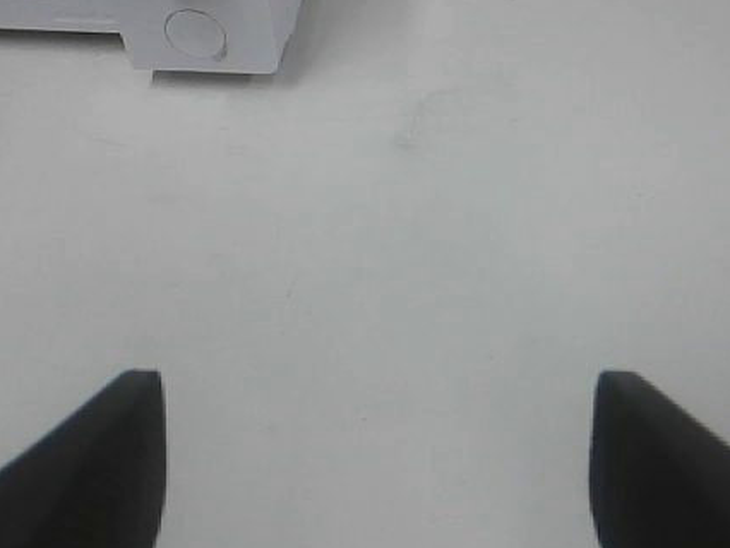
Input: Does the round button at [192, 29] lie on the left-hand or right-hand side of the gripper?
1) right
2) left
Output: 2
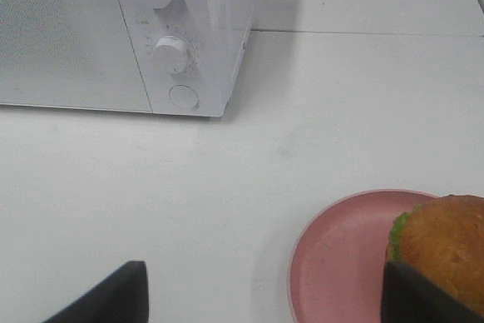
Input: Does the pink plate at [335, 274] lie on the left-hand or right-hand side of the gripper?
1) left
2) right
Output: 2
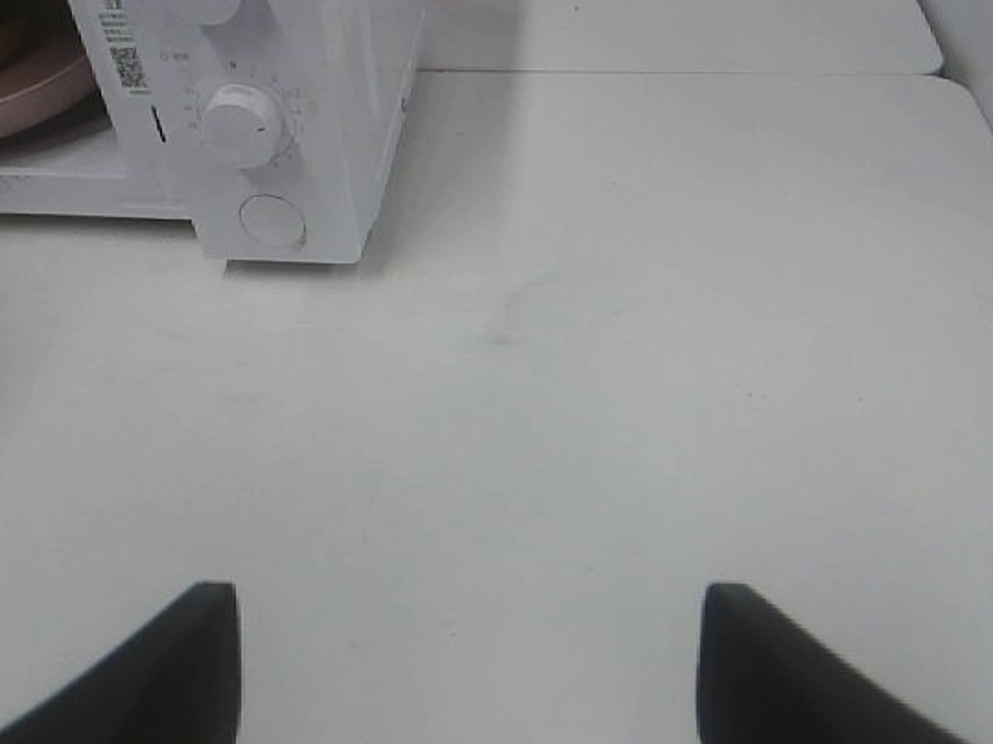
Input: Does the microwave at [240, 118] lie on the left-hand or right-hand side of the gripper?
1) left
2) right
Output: 1
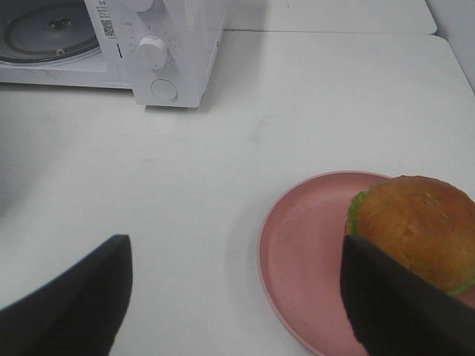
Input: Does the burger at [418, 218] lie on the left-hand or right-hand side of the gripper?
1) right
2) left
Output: 1
